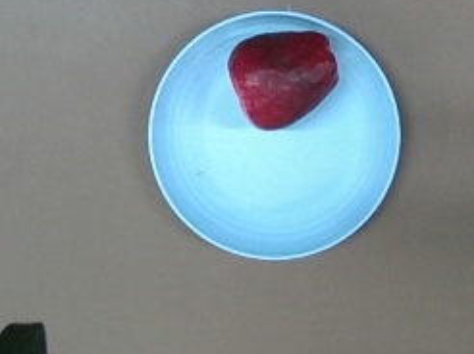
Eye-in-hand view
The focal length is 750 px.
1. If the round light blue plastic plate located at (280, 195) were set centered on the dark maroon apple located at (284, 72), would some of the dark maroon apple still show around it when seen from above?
no
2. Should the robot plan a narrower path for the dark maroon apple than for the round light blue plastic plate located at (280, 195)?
yes
